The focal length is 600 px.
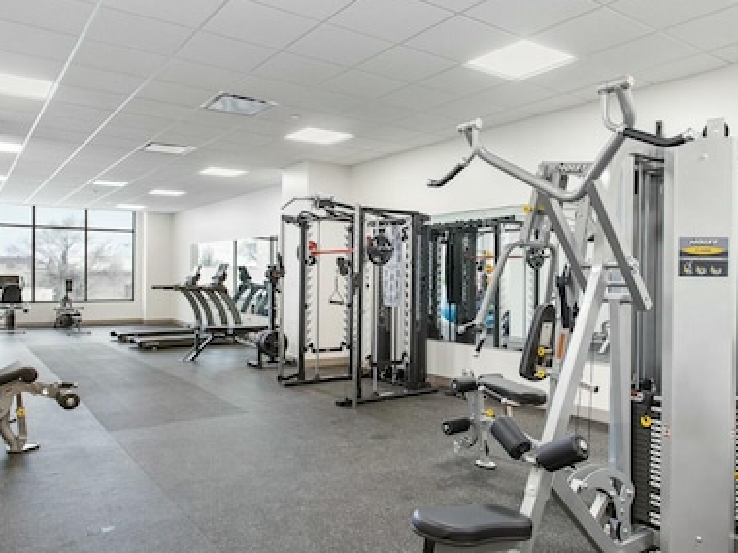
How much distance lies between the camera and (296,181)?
840 cm

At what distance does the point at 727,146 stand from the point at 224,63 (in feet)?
11.1

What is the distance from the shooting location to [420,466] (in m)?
3.95

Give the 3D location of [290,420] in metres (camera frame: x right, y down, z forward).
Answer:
(-0.68, 1.26, 5.21)

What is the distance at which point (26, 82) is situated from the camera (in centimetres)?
494

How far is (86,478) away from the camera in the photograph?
3.71m

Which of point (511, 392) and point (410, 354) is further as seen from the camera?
point (410, 354)

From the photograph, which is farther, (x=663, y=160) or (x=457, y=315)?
(x=457, y=315)

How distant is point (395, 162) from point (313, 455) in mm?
4457

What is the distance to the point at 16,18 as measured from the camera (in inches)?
145

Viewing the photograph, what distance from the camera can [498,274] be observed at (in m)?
3.21

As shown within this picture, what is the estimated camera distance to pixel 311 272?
8114 millimetres

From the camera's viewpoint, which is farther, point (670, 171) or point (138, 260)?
point (138, 260)

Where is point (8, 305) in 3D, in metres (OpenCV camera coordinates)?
(-6.77, 0.55, 11.33)

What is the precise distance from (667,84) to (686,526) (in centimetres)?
345

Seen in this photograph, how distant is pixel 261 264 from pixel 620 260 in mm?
9141

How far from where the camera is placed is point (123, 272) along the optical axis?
1460cm

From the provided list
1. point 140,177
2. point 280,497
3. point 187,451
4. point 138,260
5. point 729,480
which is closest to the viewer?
point 729,480

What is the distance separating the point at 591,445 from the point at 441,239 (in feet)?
10.1

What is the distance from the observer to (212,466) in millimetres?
3923

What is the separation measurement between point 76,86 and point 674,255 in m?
4.68

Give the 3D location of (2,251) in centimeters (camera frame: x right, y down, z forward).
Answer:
(-803, -55, 1323)

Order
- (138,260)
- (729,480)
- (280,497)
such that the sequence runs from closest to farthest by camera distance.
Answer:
(729,480) < (280,497) < (138,260)
